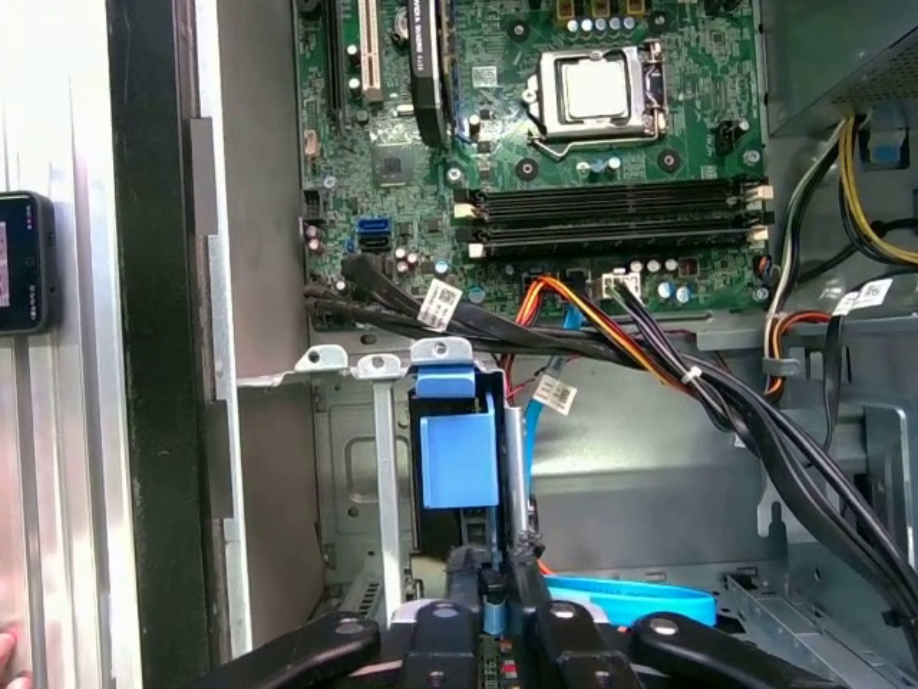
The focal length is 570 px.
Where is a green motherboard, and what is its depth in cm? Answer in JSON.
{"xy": [375, 175], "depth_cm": 30.1}
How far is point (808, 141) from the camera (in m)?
0.305
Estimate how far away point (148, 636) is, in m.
0.145
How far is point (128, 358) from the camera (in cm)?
14.5
